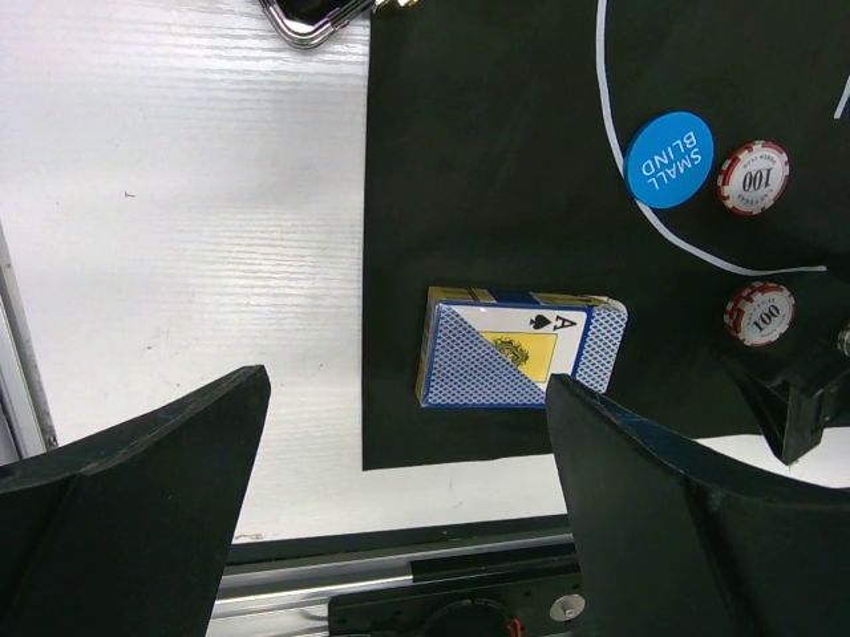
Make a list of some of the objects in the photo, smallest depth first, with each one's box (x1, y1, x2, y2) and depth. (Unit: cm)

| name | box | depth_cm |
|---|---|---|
| black poker mat | [363, 0, 850, 470] | 26.5 |
| blue small blind button | [624, 111, 713, 208] | 27.7 |
| playing card box | [416, 287, 627, 409] | 28.5 |
| red white poker chip | [717, 141, 790, 216] | 29.0 |
| red white poker chip | [724, 281, 796, 346] | 32.1 |

